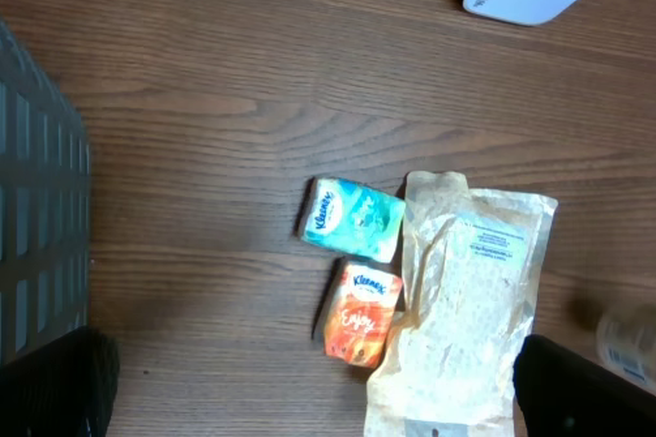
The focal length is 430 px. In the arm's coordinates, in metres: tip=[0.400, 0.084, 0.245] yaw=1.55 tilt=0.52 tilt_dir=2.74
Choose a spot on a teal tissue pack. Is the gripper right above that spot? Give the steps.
Teal tissue pack: pixel (352, 218)
Where the gripper would land: (246, 251)
Offset right in the image ≈ 0.079 m
Offset up in the image ≈ 0.027 m
Image right, in the arm's axes = (cos(yaw), sin(yaw)) = (cos(1.55), sin(1.55)) = (0.021, 1.000)
Image up, in the arm's axes = (-sin(yaw), cos(yaw)) = (-1.000, 0.021)
Move = offset right × image right + offset up × image up = 0.079 × (0.021, 1.000) + 0.027 × (-1.000, 0.021) = (-0.025, 0.080) m
Goal = tip + move = (0.400, 0.084) + (-0.025, 0.080) = (0.375, 0.164) m
Length of the move = √((-0.025)² + 0.080²) = 0.084 m
Lined up (within 0.02 m)? 0.084 ≥ 0.02, so no
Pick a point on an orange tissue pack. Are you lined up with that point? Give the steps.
Orange tissue pack: pixel (359, 313)
Where the gripper would land: (246, 251)
Offset right in the image ≈ 0.087 m
Offset up in the image ≈ -0.048 m
Image right, in the arm's axes = (cos(yaw), sin(yaw)) = (cos(1.55), sin(1.55)) = (0.021, 1.000)
Image up, in the arm's axes = (-sin(yaw), cos(yaw)) = (-1.000, 0.021)
Move = offset right × image right + offset up × image up = 0.087 × (0.021, 1.000) + (-0.048) × (-1.000, 0.021) = (0.050, 0.086) m
Goal = tip + move = (0.400, 0.084) + (0.050, 0.086) = (0.450, 0.170) m
Length of the move = √(0.050² + 0.086²) = 0.099 m
Lined up (within 0.02 m)? 0.099 ≥ 0.02, so no
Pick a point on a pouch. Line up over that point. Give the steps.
Pouch: pixel (466, 308)
Where the gripper would land: (246, 251)
Offset right in the image ≈ 0.173 m
Offset up in the image ≈ -0.044 m
Image right, in the arm's axes = (cos(yaw), sin(yaw)) = (cos(1.55), sin(1.55)) = (0.021, 1.000)
Image up, in the arm's axes = (-sin(yaw), cos(yaw)) = (-1.000, 0.021)
Move = offset right × image right + offset up × image up = 0.173 × (0.021, 1.000) + (-0.044) × (-1.000, 0.021) = (0.048, 0.172) m
Goal = tip + move = (0.400, 0.084) + (0.048, 0.172) = (0.448, 0.256) m
Length of the move = √(0.048² + 0.172²) = 0.179 m
Lined up before the move (within 0.02 m)? 0.179 ≥ 0.02, so no
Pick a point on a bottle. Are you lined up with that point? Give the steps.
Bottle: pixel (643, 350)
Where the gripper would land: (246, 251)
Offset right in the image ≈ 0.307 m
Offset up in the image ≈ -0.075 m
Image right, in the arm's axes = (cos(yaw), sin(yaw)) = (cos(1.55), sin(1.55)) = (0.021, 1.000)
Image up, in the arm's axes = (-sin(yaw), cos(yaw)) = (-1.000, 0.021)
Move = offset right × image right + offset up × image up = 0.307 × (0.021, 1.000) + (-0.075) × (-1.000, 0.021) = (0.081, 0.305) m
Goal = tip + move = (0.400, 0.084) + (0.081, 0.305) = (0.481, 0.389) m
Length of the move = √(0.081² + 0.305²) = 0.316 m
Lined up (within 0.02 m)? 0.316 ≥ 0.02, so no
